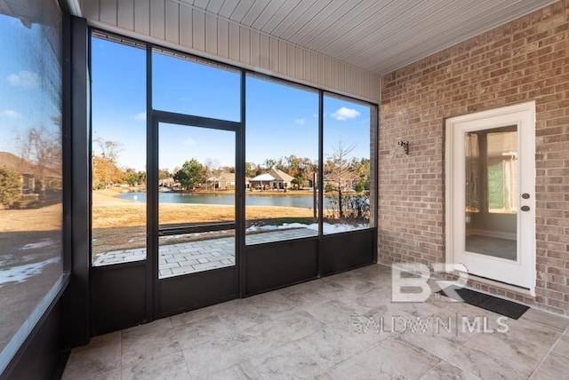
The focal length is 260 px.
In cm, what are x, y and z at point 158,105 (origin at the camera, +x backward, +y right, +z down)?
(-268, -129, -87)

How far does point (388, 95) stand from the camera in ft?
14.3

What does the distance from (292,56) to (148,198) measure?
252 centimetres

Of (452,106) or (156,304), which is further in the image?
(452,106)

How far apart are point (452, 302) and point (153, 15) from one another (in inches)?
174

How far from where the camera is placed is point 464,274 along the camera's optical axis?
3.54m

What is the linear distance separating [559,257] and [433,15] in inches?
114

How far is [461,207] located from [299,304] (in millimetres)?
2612

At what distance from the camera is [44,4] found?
67.8 inches

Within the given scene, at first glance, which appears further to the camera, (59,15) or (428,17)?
(428,17)

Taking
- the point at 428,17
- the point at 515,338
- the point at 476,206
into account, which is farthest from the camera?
the point at 476,206

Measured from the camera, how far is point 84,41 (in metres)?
2.22

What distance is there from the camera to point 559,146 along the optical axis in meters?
2.69

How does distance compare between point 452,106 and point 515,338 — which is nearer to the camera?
point 515,338

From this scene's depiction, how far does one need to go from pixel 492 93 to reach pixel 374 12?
1.74 meters

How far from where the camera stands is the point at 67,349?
2.16m

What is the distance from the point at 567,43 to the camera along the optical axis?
2.64 m

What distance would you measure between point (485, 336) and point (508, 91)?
105 inches

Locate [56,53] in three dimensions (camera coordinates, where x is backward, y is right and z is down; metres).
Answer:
(-1.99, -1.73, -1.04)

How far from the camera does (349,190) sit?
4.29 metres

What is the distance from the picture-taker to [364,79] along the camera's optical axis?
4.27 meters

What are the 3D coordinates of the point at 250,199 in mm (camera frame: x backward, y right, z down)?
(-3244, -424, 116)

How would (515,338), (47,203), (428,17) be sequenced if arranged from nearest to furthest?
(47,203), (515,338), (428,17)
